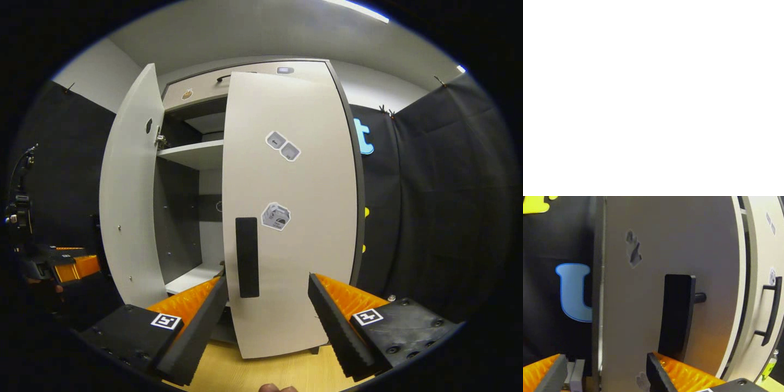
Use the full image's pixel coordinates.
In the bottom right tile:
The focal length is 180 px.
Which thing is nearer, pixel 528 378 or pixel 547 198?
pixel 528 378

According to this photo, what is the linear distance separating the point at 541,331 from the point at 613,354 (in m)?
0.68

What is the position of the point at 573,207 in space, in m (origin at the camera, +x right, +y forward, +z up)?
(-0.397, 0.733, 0.512)

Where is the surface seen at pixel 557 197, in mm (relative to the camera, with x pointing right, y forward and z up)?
(-486, 686, 589)

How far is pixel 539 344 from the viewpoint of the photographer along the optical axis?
2.577 ft

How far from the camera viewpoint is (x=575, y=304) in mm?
833

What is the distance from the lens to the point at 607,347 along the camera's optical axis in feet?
1.17

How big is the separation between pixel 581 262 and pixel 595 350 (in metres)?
0.59

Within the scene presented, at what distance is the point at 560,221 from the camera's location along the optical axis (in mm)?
721

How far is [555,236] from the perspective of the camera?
72.7 centimetres

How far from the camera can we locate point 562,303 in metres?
0.81

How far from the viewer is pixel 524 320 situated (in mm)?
729

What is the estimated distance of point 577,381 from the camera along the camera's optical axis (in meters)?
0.46

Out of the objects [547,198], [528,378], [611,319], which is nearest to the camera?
[528,378]

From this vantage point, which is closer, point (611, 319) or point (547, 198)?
point (611, 319)

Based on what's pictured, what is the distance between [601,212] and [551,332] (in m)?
0.79

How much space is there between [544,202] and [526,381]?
972 millimetres
